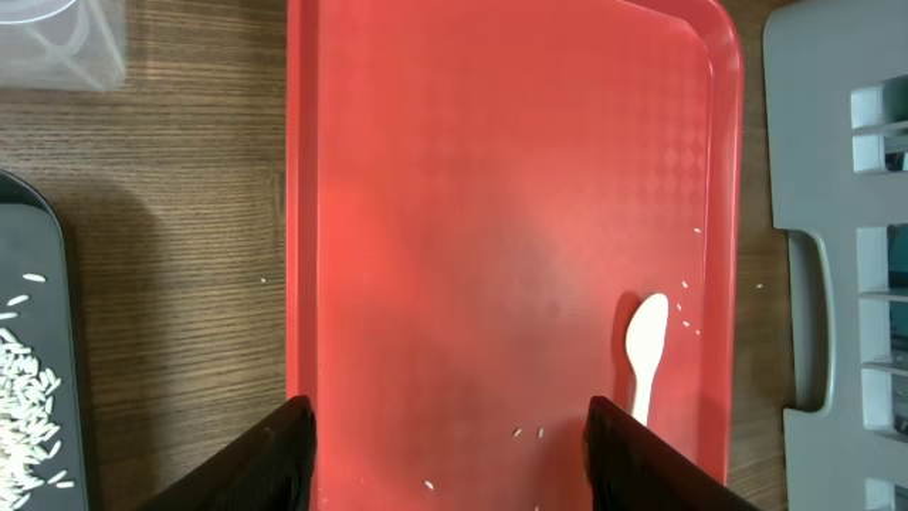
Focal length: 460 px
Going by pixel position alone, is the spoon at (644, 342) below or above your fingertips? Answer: above
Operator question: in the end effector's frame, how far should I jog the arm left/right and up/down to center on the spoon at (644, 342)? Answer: right: 12.2 centimetres, down: 10.6 centimetres
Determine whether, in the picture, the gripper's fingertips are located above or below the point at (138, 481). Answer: above
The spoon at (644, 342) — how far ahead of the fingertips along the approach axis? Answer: 16.9 centimetres
